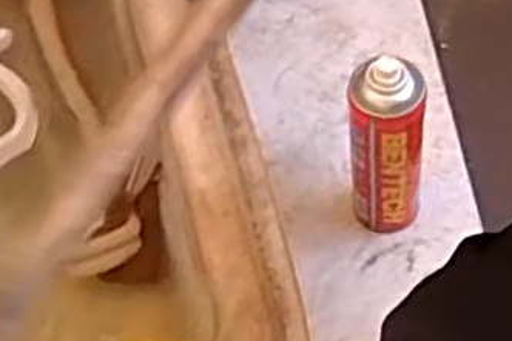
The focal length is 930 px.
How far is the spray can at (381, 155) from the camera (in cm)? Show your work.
Edges: (386, 54), (386, 233)
Actual size ≈ 16.2 cm
Size in pixels = 233 - 54 = 179 px
Distance from the camera = focal length · actual size / size in pixels = 930 · 16.2 / 179 = 84.2 cm
